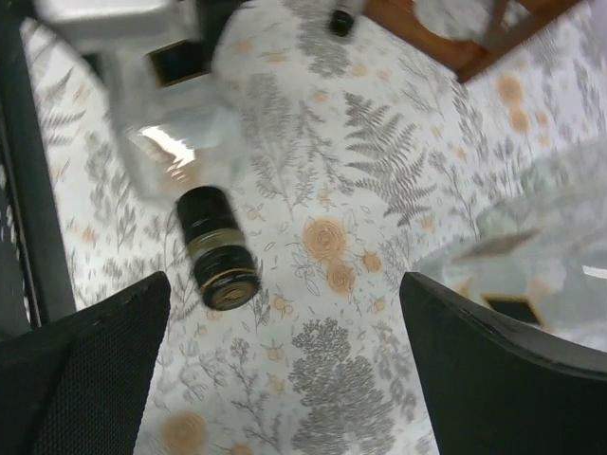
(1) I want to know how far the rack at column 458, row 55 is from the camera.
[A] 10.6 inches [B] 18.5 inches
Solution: B
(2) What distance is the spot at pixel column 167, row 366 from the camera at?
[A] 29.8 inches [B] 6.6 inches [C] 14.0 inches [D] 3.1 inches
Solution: C
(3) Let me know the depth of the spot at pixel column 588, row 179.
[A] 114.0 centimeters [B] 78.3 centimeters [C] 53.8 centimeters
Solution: C
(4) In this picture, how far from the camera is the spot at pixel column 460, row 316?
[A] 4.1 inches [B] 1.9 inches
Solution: A
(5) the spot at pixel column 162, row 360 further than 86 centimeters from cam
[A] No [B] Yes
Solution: A
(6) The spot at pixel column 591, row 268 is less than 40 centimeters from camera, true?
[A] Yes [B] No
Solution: A
